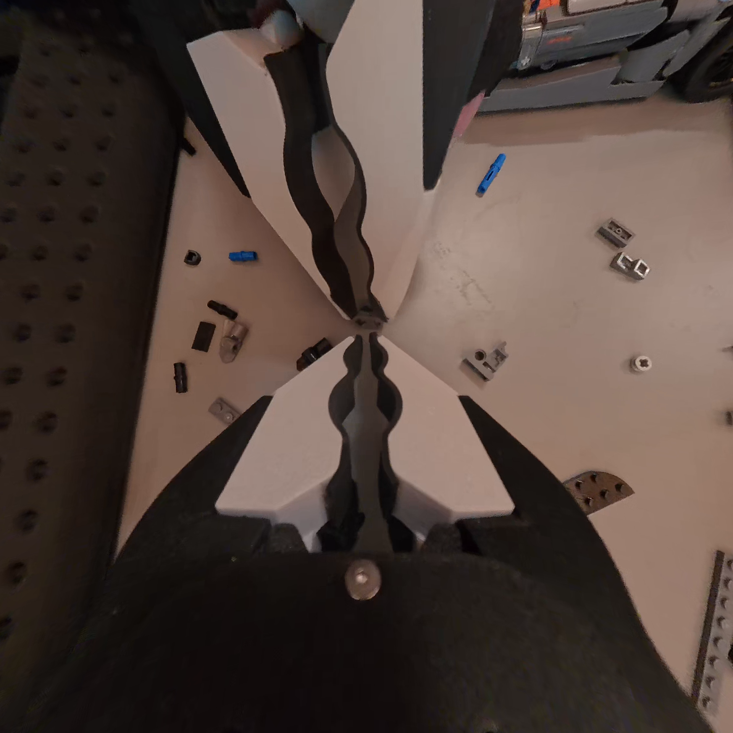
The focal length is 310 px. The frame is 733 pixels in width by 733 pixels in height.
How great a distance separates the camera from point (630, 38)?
0.149 metres

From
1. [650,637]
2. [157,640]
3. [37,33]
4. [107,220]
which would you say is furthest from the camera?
[37,33]

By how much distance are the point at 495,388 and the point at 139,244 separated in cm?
20.6

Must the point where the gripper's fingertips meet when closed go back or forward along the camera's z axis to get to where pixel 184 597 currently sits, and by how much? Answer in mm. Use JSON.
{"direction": "back", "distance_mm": 105}

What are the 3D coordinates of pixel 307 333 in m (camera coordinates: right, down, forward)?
(-0.032, -0.018, 0.169)

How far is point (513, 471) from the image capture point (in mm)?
72

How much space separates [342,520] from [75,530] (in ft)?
0.401

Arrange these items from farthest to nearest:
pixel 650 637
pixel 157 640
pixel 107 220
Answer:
pixel 107 220, pixel 650 637, pixel 157 640

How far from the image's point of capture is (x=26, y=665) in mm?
129

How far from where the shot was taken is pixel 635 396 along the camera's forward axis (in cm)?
15.3

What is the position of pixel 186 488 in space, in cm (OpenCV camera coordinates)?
(-3.9, 2.7, 6.7)

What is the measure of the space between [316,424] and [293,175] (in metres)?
0.084

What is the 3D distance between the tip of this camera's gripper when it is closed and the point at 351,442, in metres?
0.055

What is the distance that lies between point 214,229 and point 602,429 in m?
0.237

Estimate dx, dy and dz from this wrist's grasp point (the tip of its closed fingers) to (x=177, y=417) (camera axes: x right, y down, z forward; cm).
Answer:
(-10.1, 4.2, 1.2)

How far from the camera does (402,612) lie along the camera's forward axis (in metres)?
0.046

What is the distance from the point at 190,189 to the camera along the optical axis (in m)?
0.187

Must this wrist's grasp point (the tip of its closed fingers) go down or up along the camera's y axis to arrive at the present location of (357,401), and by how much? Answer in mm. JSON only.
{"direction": "down", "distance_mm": 33}

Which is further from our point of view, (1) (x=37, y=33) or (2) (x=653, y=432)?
(1) (x=37, y=33)

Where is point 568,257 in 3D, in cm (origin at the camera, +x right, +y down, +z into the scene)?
(11.0, -5.9, 16.7)

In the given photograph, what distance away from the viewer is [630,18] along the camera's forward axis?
0.459 ft

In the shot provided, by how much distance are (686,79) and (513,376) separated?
0.619ft

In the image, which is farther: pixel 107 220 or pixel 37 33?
pixel 37 33

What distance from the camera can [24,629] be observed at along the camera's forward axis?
0.131 metres

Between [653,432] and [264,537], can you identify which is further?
[653,432]

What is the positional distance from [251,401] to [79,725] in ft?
0.435

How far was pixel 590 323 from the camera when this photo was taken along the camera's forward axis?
0.528 feet
